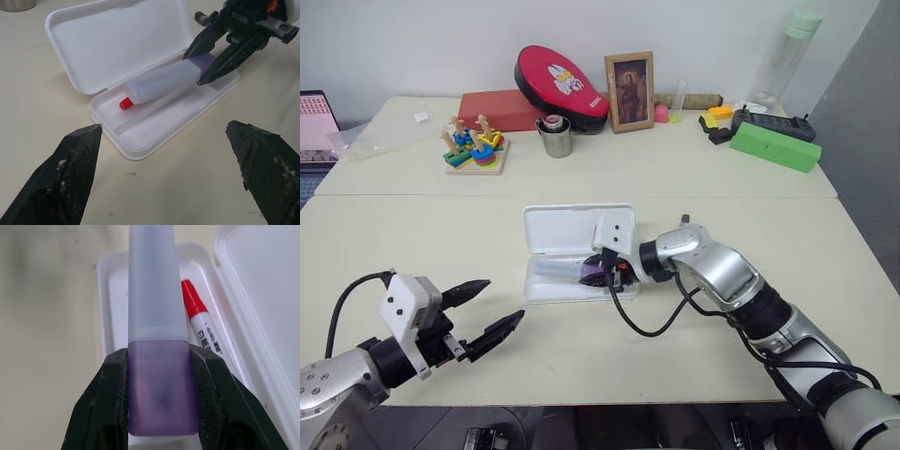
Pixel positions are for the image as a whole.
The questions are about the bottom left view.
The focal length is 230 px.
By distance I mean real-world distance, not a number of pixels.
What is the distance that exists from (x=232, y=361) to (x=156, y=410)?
0.295ft

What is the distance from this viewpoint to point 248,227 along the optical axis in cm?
15.9

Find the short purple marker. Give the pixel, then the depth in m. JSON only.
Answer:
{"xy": [156, 365], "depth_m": 0.088}

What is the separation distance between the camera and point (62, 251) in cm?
20.4

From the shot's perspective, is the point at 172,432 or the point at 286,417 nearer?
the point at 172,432

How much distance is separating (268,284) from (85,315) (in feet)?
0.420

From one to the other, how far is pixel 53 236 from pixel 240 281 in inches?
6.99

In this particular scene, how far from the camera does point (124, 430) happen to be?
66mm

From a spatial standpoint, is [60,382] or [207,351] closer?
[207,351]

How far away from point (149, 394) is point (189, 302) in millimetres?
98

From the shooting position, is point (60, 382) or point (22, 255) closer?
point (60, 382)

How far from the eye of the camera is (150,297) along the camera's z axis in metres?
0.104

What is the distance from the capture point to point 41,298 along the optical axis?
0.589 feet

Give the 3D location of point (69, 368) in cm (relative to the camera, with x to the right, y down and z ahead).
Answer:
(-5.6, 2.2, 15.3)

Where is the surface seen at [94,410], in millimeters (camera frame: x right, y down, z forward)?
(-15, 20, 63)

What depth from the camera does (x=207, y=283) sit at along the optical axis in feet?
0.608

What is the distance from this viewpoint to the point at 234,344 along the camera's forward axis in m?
0.161

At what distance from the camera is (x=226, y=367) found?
7.5 centimetres

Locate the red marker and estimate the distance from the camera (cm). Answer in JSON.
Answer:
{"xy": [198, 322], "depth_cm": 16.1}
